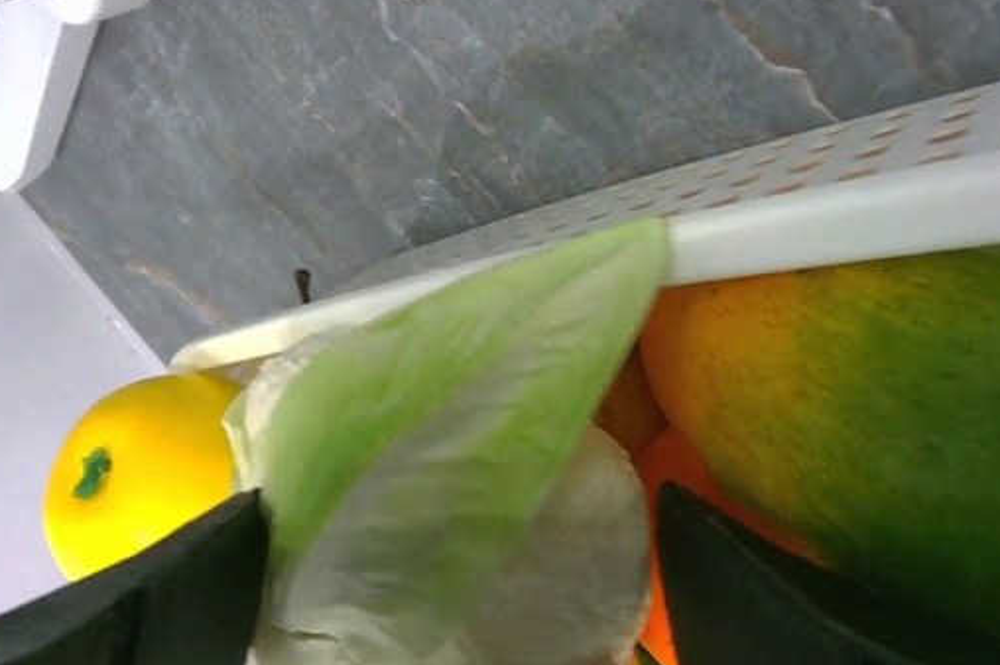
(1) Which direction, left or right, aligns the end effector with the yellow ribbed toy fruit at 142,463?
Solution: left
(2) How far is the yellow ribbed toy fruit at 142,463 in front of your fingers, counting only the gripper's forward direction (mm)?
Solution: 35
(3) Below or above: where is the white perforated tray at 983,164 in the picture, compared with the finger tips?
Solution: above
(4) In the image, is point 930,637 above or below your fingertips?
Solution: below
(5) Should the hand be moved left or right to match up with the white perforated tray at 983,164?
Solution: right
